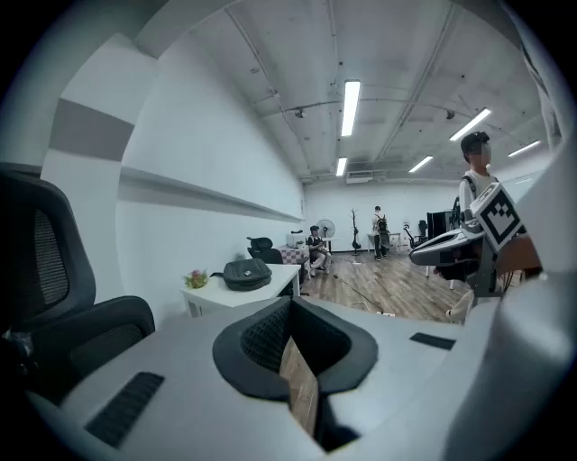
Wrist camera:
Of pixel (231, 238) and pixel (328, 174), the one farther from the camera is pixel (328, 174).
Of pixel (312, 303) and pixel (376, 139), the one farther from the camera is pixel (376, 139).
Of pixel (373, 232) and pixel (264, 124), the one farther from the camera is pixel (373, 232).
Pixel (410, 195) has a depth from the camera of 4.25 metres.
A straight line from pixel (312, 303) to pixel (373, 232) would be 4.56 metres long.
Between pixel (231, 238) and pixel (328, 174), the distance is 4.49 metres.
